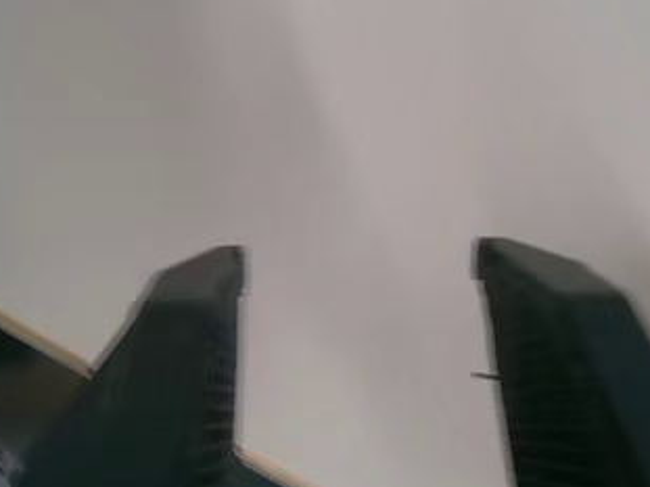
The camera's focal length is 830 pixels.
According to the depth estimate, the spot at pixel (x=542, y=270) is 8.3 cm from the camera.
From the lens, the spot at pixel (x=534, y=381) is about 8.1 cm away.
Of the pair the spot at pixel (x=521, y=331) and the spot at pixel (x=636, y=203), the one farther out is the spot at pixel (x=636, y=203).
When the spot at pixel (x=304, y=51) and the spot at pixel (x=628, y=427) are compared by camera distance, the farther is the spot at pixel (x=304, y=51).
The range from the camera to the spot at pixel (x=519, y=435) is 8.7 cm.
